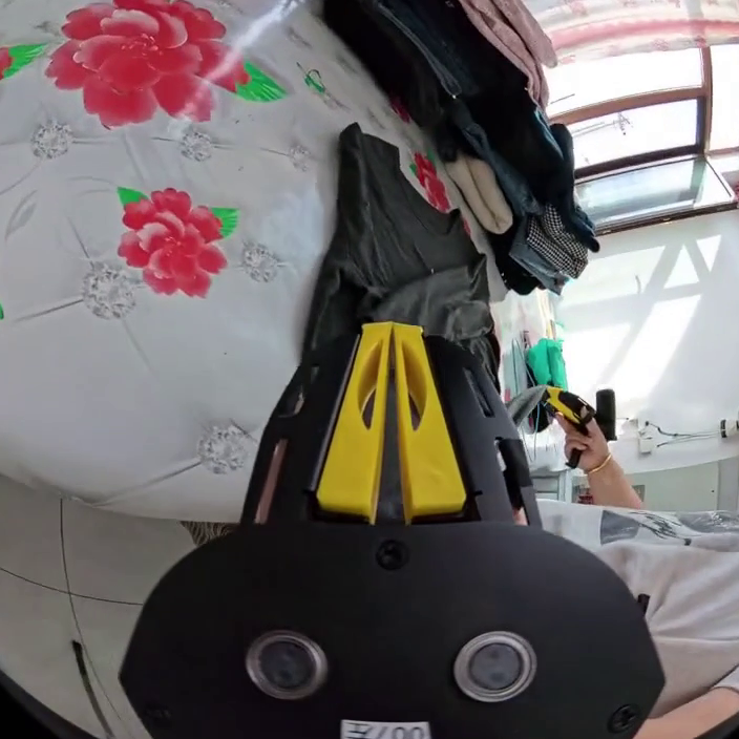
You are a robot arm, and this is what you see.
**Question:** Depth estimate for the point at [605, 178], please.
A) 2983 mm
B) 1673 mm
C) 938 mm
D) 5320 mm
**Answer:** B

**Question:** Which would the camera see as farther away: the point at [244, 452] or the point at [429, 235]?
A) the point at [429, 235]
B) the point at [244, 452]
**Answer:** A

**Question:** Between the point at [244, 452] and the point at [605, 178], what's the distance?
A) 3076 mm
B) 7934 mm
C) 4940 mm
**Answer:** A

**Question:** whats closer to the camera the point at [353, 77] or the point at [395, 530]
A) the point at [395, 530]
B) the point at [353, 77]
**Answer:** A

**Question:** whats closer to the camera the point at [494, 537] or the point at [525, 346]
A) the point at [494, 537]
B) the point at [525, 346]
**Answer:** A

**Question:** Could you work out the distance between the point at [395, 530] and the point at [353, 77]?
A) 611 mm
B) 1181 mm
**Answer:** A

